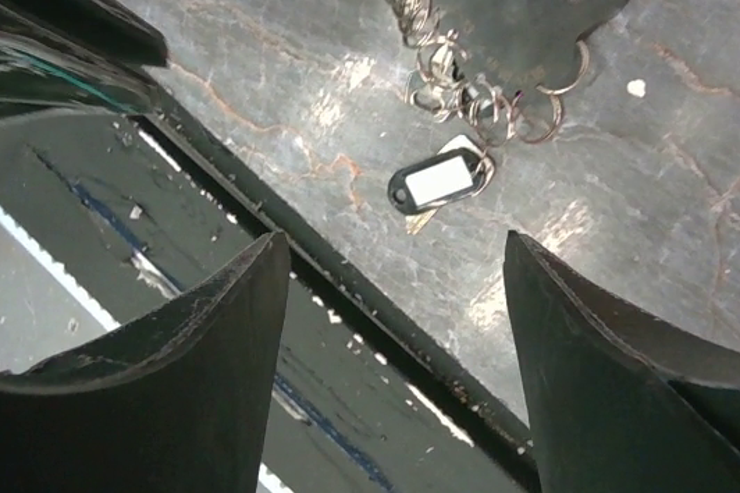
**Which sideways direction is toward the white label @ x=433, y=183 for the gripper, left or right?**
right

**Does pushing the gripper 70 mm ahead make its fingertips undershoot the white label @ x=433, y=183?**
Yes.

